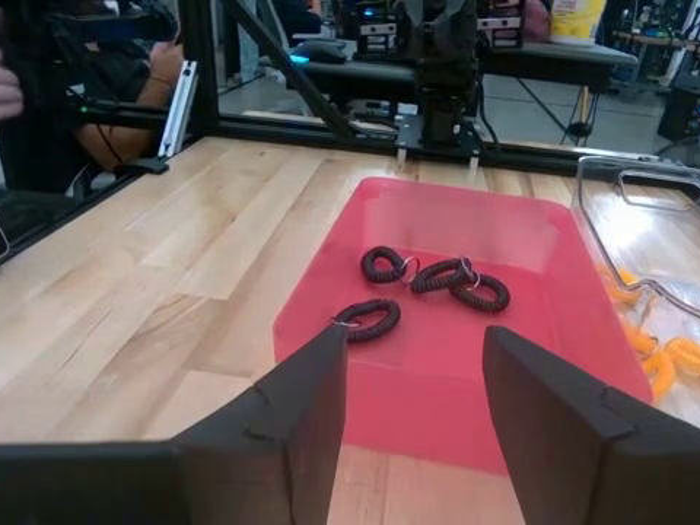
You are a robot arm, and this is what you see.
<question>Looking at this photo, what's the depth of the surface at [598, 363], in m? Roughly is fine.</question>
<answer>0.27 m</answer>
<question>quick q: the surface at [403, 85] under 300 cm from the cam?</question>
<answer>yes</answer>
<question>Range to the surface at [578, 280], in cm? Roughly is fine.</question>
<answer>34 cm</answer>
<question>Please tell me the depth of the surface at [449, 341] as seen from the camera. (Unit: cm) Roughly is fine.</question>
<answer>35 cm</answer>
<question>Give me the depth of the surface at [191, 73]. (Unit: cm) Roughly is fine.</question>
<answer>69 cm</answer>
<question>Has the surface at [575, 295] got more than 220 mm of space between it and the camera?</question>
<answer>yes</answer>
